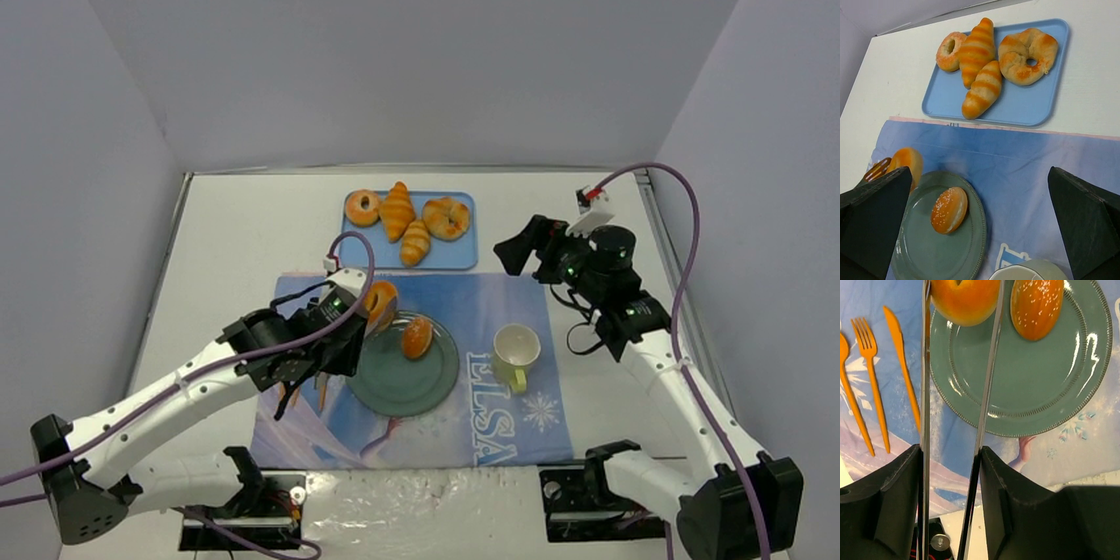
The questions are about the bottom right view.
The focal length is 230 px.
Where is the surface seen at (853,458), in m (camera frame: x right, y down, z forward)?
(-0.179, 0.055, 0.307)

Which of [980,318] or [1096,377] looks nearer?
[980,318]

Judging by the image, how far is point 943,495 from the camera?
12.95 inches

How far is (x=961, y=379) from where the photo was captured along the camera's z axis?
0.290 m

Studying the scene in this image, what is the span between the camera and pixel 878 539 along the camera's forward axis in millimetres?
59

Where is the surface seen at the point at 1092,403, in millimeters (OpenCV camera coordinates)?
(150, -22, 317)

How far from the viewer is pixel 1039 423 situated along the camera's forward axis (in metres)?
0.303

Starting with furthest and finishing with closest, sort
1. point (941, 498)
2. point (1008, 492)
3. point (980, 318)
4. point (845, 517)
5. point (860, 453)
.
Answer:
1. point (941, 498)
2. point (860, 453)
3. point (980, 318)
4. point (1008, 492)
5. point (845, 517)

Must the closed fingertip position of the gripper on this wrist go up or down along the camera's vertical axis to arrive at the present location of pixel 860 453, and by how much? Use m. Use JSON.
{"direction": "down", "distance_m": 0.028}

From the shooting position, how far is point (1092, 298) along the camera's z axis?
0.907 feet

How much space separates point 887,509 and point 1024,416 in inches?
10.16

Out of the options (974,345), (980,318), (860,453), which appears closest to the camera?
(980,318)

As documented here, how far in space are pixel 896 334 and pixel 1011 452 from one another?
8.54 inches

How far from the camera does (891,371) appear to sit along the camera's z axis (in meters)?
0.289

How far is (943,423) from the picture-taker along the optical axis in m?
0.308

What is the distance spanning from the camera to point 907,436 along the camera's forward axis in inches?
12.15

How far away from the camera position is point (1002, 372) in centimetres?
29.5

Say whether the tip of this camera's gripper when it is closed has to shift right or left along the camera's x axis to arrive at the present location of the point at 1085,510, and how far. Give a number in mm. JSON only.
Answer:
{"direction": "right", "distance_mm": 33}

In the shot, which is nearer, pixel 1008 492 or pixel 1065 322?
pixel 1008 492

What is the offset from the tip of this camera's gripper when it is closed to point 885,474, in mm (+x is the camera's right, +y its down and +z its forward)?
(-21, 3, -57)

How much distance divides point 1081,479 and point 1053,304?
0.238 m

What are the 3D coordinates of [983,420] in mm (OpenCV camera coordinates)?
(4, 0, 298)

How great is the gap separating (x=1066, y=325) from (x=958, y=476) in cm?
24.1

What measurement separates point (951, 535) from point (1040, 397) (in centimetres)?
24.5

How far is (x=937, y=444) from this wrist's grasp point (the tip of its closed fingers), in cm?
17.1

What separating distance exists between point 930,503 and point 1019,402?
195 millimetres

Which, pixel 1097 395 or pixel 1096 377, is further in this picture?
pixel 1097 395
